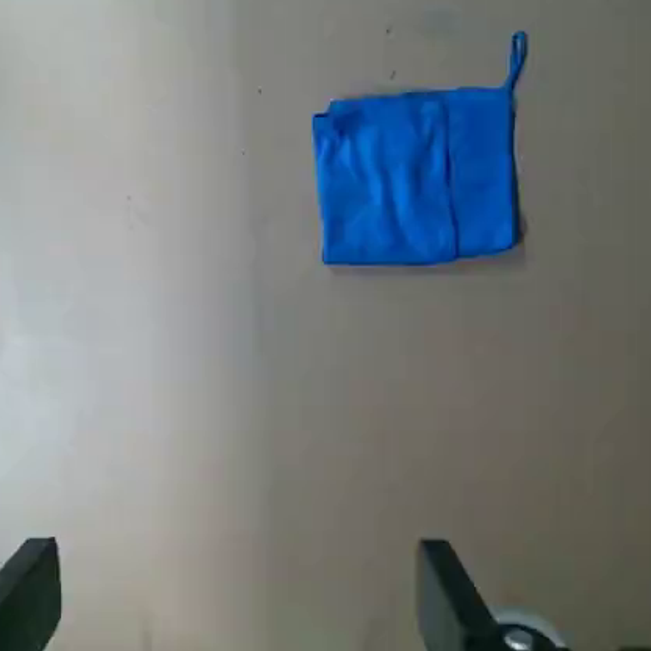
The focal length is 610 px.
- gripper-frame vertical shift to the bright blue cloth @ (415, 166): up 0.16 meters
- lateral correction for the bright blue cloth: right 0.13 meters
- the bright blue cloth distance along gripper axis: 0.40 meters
